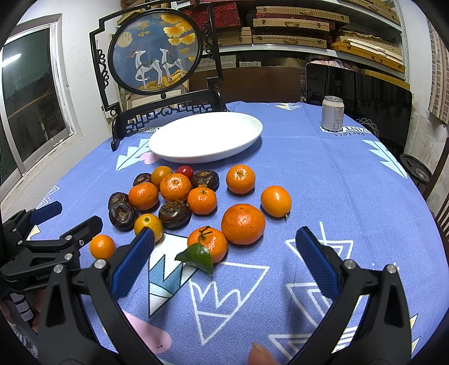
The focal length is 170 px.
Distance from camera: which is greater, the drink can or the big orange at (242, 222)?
The drink can.
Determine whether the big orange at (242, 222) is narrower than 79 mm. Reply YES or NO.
YES.
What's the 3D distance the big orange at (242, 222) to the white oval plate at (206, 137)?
282 mm.
